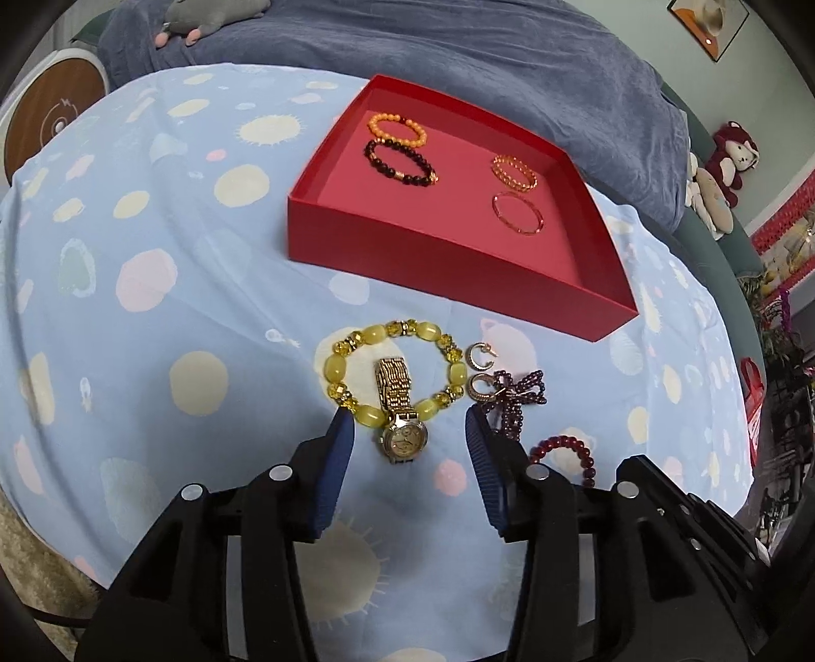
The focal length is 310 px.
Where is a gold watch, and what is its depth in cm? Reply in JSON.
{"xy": [403, 440], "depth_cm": 14.5}
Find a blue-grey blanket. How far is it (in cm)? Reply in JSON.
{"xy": [513, 77], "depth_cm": 76.7}
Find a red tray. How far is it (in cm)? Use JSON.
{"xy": [439, 240], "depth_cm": 15.1}
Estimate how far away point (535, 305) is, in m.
0.191
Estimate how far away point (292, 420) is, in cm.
13.7
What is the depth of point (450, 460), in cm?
15.3
